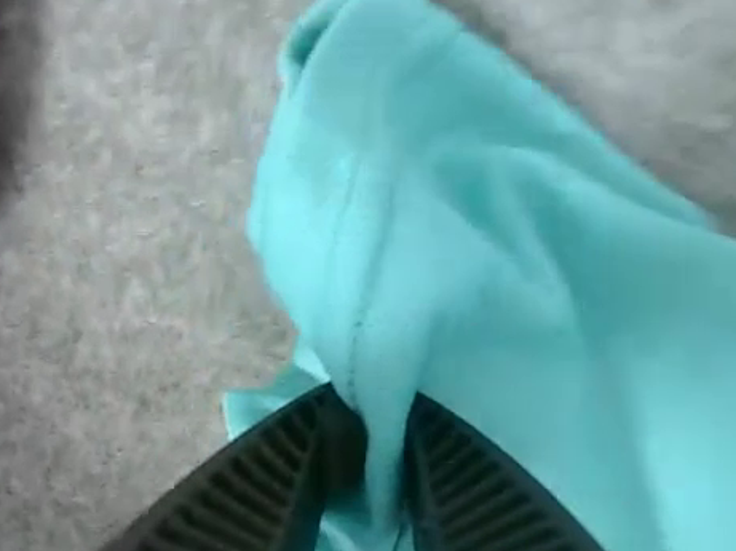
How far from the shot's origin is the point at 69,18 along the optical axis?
17.7 centimetres

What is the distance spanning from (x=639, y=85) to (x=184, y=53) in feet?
0.34

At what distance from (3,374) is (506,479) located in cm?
14.6

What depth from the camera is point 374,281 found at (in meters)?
0.14

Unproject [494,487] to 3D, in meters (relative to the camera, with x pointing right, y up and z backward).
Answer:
(0.018, -0.030, -0.101)

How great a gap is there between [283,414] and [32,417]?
0.10m

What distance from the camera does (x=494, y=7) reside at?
15.8 cm

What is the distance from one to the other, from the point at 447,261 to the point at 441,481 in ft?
0.16

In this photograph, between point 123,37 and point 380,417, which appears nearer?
point 380,417

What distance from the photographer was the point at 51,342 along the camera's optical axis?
18.9cm

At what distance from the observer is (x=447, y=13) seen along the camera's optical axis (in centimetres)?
14.9

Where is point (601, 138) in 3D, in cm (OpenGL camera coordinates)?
(4.9, 2.9, -14.9)

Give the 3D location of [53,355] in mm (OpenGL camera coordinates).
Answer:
(-80, -20, -190)

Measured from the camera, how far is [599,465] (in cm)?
14.8

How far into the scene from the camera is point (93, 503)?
19.4 cm

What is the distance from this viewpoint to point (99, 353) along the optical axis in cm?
18.7

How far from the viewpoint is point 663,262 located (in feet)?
0.47

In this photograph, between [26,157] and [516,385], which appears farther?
[26,157]

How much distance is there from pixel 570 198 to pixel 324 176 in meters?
0.05

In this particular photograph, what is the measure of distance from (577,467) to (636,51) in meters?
0.09

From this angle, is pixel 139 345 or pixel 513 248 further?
pixel 139 345
